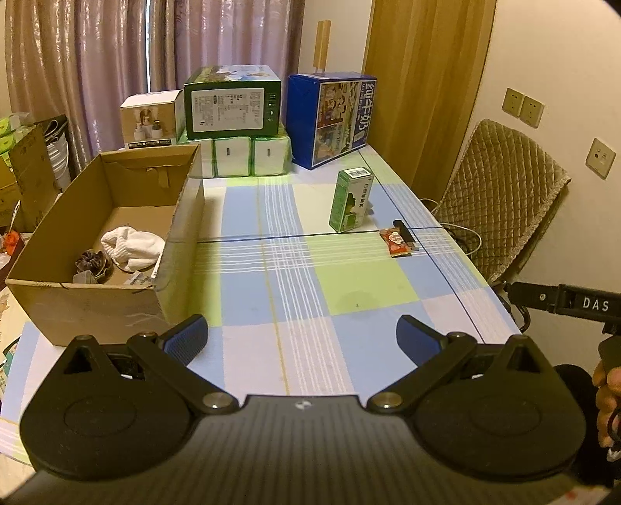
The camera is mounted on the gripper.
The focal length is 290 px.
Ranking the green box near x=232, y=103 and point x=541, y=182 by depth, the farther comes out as point x=541, y=182.
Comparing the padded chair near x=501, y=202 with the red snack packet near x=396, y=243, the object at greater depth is the padded chair.
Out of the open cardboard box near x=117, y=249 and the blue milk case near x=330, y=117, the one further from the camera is the blue milk case.
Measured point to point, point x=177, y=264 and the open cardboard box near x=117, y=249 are 15 cm apart.
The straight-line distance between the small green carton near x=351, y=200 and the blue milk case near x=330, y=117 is 29 cm.
